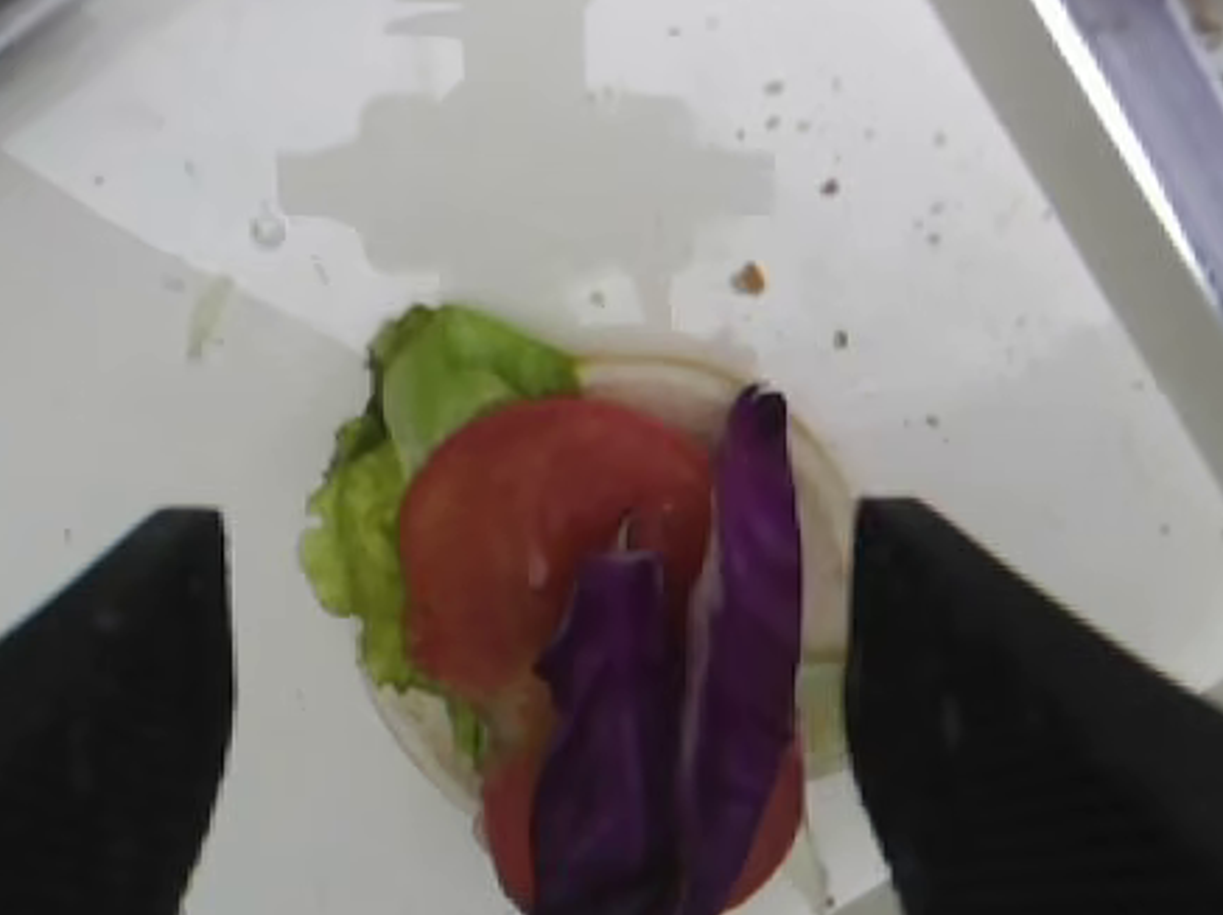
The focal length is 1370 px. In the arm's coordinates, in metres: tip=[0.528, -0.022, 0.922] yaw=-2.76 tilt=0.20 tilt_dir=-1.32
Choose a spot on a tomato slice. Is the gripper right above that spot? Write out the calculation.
Tomato slice: pixel (533, 491)
Spot straight below the gripper: (513, 328)
Gap right in the image ≈ 0.002 m
Gap up in the image ≈ -0.021 m
Image right, in the arm's axes = (cos(yaw), sin(yaw)) = (cos(-2.76), sin(-2.76)) = (-0.928, -0.372)
Image up, in the arm's axes = (-sin(yaw), cos(yaw)) = (0.372, -0.928)
Move = gap right × image right + gap up × image up = 0.002 × (-0.928, -0.372) + (-0.021) × (0.372, -0.928) = (-0.010, 0.019) m
New position = tip + move = (0.528, -0.022) + (-0.010, 0.019) = (0.518, -0.003) m
Distance to move = √((-0.010)² + 0.019²) = 0.021 m
Lined up (within 0.02 m)? 0.021 ≥ 0.02, so no
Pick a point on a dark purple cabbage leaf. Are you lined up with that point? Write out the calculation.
Dark purple cabbage leaf: pixel (614, 664)
Spot straight below the gripper: (513, 328)
Gap right in the image ≈ 0.014 m
Gap up in the image ≈ -0.046 m
Image right, in the arm's axes = (cos(yaw), sin(yaw)) = (cos(-2.76), sin(-2.76)) = (-0.928, -0.372)
Image up, in the arm's axes = (-sin(yaw), cos(yaw)) = (0.372, -0.928)
Move = gap right × image right + gap up × image up = 0.014 × (-0.928, -0.372) + (-0.046) × (0.372, -0.928) = (-0.030, 0.037) m
New position = tip + move = (0.528, -0.022) + (-0.030, 0.037) = (0.498, 0.015) m
Distance to move = √((-0.030)² + 0.037²) = 0.048 m
Lined up (within 0.02 m)? 0.048 ≥ 0.02, so no
